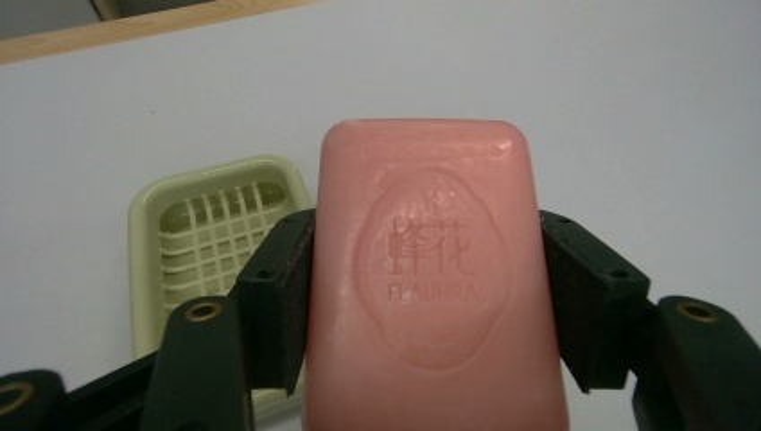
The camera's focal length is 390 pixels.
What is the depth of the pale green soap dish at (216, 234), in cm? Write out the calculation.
Actual size ≈ 9.3 cm
Opposite edges: (130, 284), (286, 160)
Size in the image = √((286 - 130)² + (284 - 160)²) = 199 px
Depth = focal length × actual size / size in the image = 390 × 9.3 / 199 = 18.2 cm
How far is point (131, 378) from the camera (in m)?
0.06
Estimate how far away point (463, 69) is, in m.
0.31
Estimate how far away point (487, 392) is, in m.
0.07
